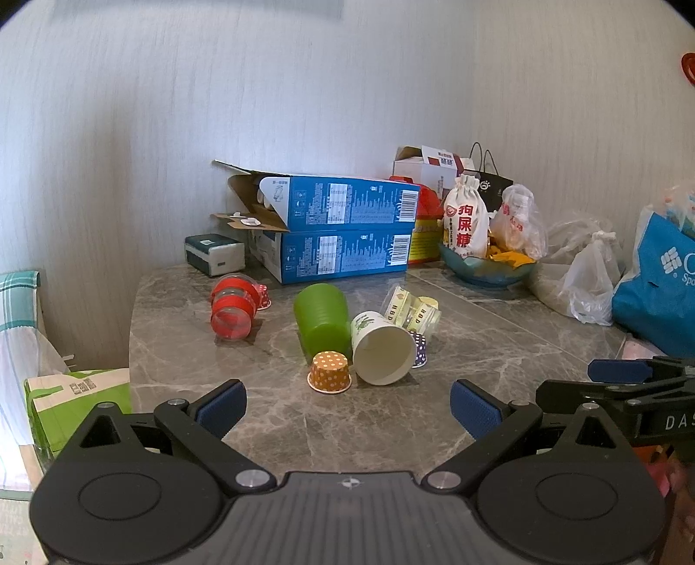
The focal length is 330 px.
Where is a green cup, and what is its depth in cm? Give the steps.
Location: (322, 320)
Edge pixels: (298, 329), (350, 319)
Apparent size = √((350 − 298)² + (329 − 319)²) = 53 px
Physical size ≈ 6.4 cm
Depth = focal length × physical size / apparent size = 330 × 6.4 / 53 = 39.8 cm
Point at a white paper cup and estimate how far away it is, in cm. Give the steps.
Location: (382, 350)
Edge pixels: (352, 350), (415, 344)
Apparent size = √((415 − 352)² + (350 − 344)²) = 63 px
Physical size ≈ 6.8 cm
Depth = focal length × physical size / apparent size = 330 × 6.8 / 63 = 35.6 cm
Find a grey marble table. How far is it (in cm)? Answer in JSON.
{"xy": [391, 430], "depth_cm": 29.2}
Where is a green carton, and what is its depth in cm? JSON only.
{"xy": [78, 400], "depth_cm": 33.1}
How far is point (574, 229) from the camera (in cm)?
65.3
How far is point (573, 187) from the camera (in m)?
0.798
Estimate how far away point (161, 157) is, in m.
0.583
